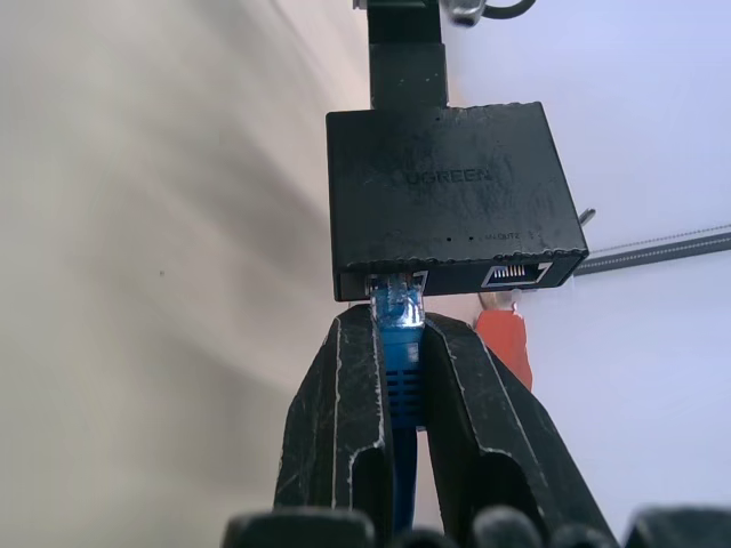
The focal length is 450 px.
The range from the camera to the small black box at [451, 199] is 0.104 metres.
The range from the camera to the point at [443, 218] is 0.102 metres.
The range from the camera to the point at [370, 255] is 0.097 metres.
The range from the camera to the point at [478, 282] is 0.107 metres.
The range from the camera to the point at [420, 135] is 0.112 metres.
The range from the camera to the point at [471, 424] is 0.062 metres.
